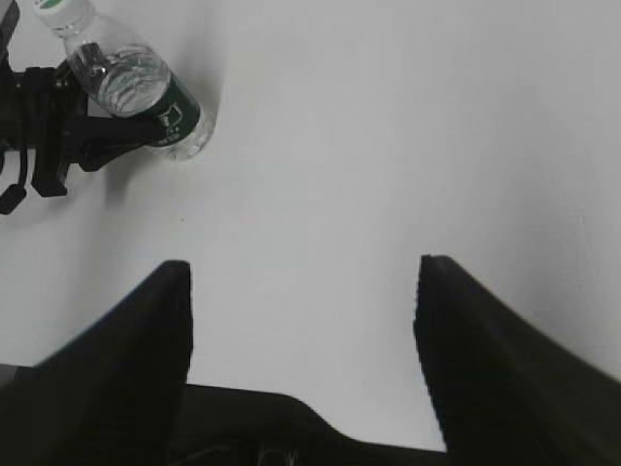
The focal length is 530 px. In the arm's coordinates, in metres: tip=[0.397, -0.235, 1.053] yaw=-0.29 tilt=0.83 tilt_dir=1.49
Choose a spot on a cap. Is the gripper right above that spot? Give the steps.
Cap: pixel (62, 3)
Spot straight below the gripper: (388, 363)
Gap right in the image ≈ -0.174 m
Gap up in the image ≈ 0.208 m
Image right, in the arm's axes = (cos(yaw), sin(yaw)) = (cos(-0.29), sin(-0.29)) = (0.958, -0.286)
Image up, in the arm's axes = (-sin(yaw), cos(yaw)) = (0.286, 0.958)
Move = gap right × image right + gap up × image up = -0.174 × (0.958, -0.286) + 0.208 × (0.286, 0.958) = (-0.107, 0.249) m
Target = tip + move = (0.397, -0.235) + (-0.107, 0.249) = (0.290, 0.014) m
Distance to move = √((-0.107)² + 0.249²) = 0.271 m
Lined up (within 0.02 m)? 0.271 ≥ 0.02, so no
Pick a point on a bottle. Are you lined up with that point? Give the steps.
Bottle: pixel (115, 65)
Spot straight below the gripper: (388, 363)
Gap right in the image ≈ -0.170 m
Gap up in the image ≈ 0.199 m
Image right, in the arm's axes = (cos(yaw), sin(yaw)) = (cos(-0.29), sin(-0.29)) = (0.958, -0.286)
Image up, in the arm's axes = (-sin(yaw), cos(yaw)) = (0.286, 0.958)
Move = gap right × image right + gap up × image up = -0.170 × (0.958, -0.286) + 0.199 × (0.286, 0.958) = (-0.106, 0.239) m
Target = tip + move = (0.397, -0.235) + (-0.106, 0.239) = (0.291, 0.004) m
Distance to move = √((-0.106)² + 0.239²) = 0.261 m
Lined up (within 0.02 m)? 0.261 ≥ 0.02, so no
